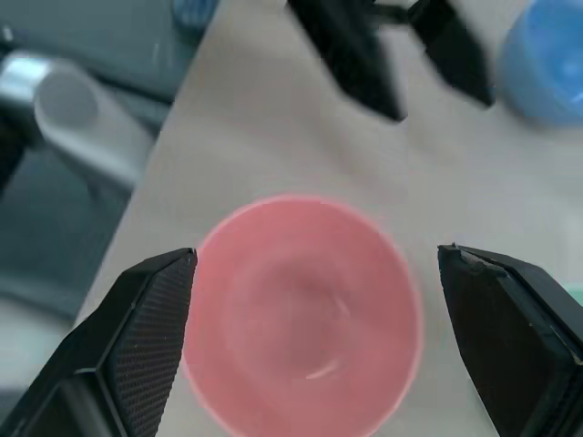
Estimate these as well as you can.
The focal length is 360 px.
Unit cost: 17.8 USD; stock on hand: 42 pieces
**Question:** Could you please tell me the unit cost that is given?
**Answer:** The unit cost given is 17.8 USD.

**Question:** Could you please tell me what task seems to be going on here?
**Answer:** The gripper seems to be positioned to pick up the pink bowl.

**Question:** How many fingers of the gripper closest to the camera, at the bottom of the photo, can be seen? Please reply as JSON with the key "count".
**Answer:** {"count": 2}

**Question:** Depth of the point at (300,154) from the viewer?
**Answer:** 277 mm

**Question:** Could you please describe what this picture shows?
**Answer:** A pink bowl sits on a pale tabletop between two black gripper fingers, with part of a blue bowl at the upper right and another dark, pronged object at the top.

